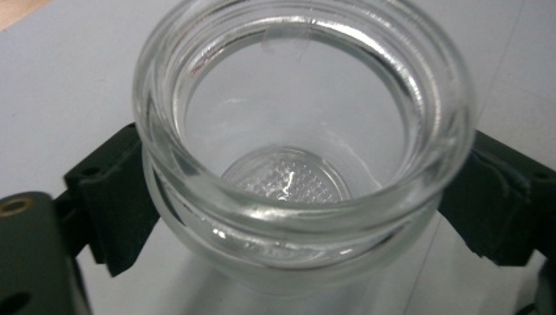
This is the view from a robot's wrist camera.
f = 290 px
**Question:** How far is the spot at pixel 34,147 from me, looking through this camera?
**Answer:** about 155 millimeters

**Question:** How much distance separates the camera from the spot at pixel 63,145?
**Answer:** about 156 millimeters

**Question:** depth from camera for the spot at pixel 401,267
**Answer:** about 132 millimeters

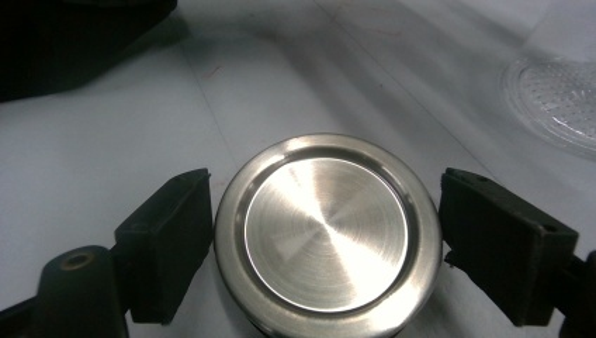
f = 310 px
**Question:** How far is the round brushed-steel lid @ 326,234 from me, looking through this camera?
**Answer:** about 82 millimeters

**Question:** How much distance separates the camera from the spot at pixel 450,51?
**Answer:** about 167 millimeters

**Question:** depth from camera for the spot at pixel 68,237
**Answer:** about 119 millimeters

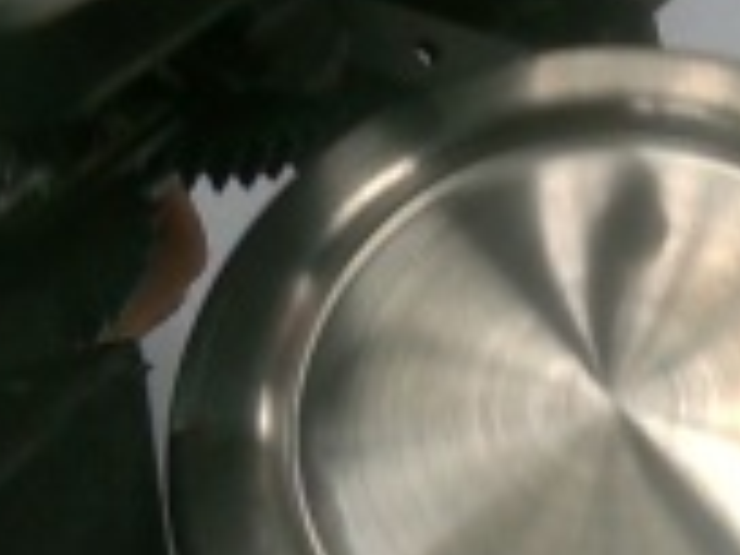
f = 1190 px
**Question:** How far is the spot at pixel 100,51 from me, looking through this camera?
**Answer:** about 77 millimeters

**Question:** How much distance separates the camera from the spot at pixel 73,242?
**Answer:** about 99 millimeters

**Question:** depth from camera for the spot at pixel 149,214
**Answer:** about 103 millimeters

